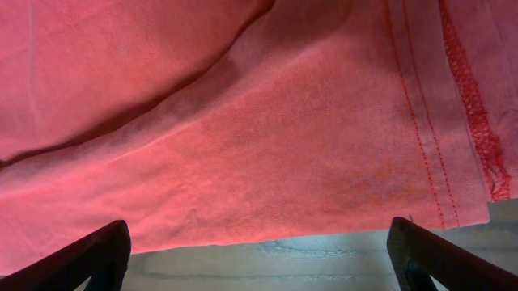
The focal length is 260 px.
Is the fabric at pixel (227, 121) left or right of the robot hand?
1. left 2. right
1.
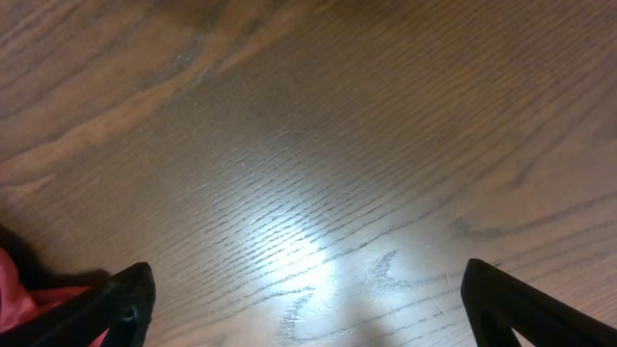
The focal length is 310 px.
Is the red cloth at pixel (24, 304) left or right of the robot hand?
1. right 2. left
2.
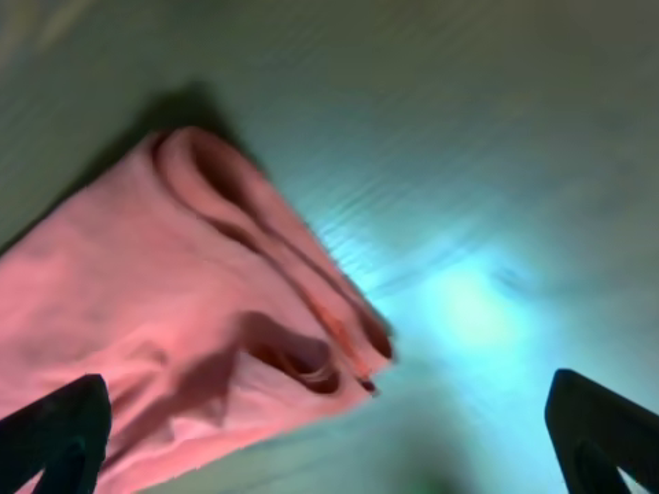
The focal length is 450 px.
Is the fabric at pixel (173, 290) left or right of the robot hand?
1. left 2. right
1.
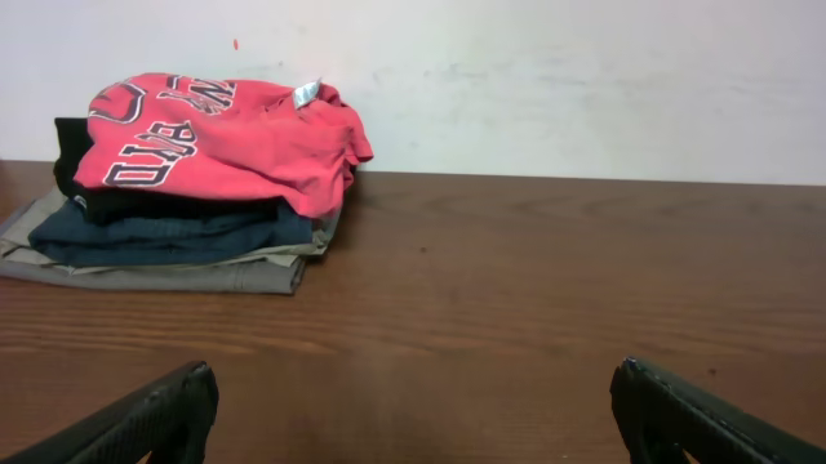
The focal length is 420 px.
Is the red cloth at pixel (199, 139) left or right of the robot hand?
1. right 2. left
2.
